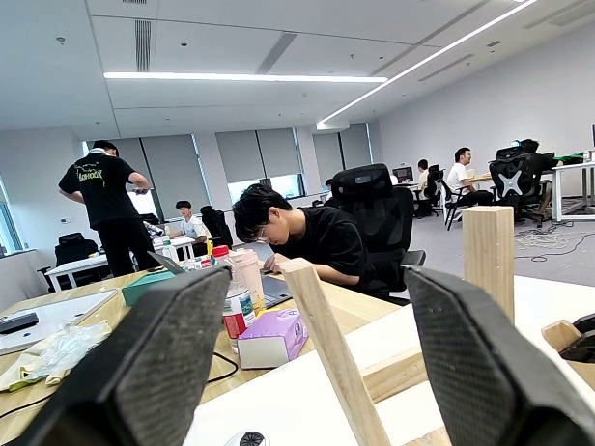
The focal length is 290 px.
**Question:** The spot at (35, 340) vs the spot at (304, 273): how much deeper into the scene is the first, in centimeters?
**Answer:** 59.0 cm behind.

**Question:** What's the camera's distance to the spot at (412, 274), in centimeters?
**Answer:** 8.6 cm from the camera.

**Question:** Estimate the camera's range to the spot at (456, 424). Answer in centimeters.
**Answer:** Somewhere near 6.5 cm.

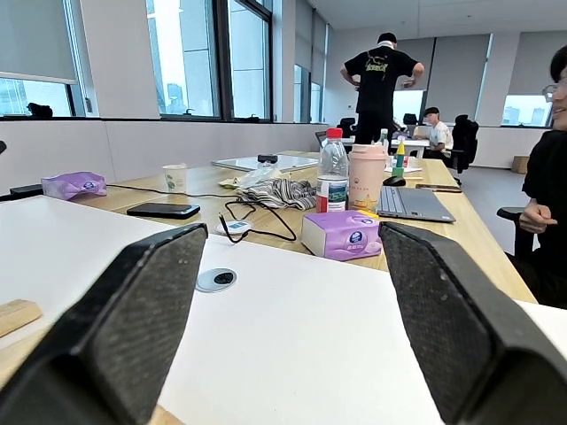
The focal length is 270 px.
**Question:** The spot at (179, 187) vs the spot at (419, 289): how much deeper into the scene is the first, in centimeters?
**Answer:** 83.5 cm behind.

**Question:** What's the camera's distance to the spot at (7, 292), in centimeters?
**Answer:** 35.2 cm from the camera.

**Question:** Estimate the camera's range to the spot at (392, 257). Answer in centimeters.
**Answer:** Somewhere near 9.2 cm.

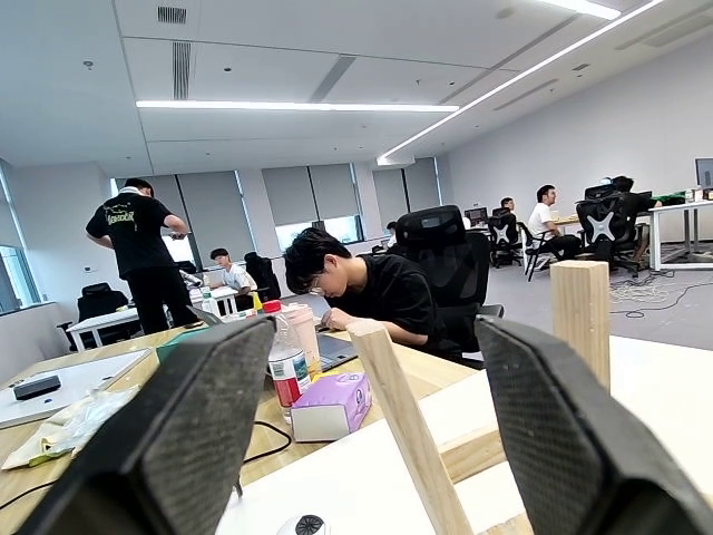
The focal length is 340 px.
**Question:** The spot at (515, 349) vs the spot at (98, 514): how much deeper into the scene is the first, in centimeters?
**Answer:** 2.6 cm behind.

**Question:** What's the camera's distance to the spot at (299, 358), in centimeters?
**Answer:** 58.1 cm from the camera.

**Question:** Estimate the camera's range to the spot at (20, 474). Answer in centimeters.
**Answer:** Somewhere near 48.5 cm.

